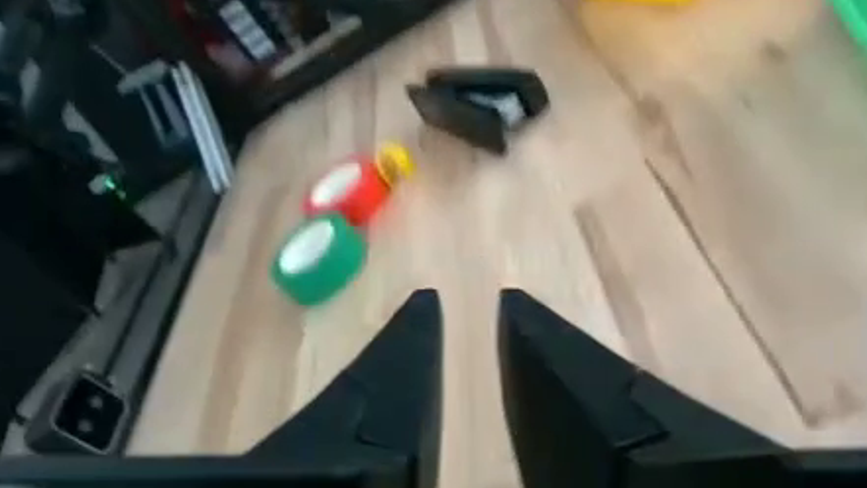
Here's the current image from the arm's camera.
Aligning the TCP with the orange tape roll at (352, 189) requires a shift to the left.
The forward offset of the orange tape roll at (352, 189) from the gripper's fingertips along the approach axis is thirty-two centimetres.
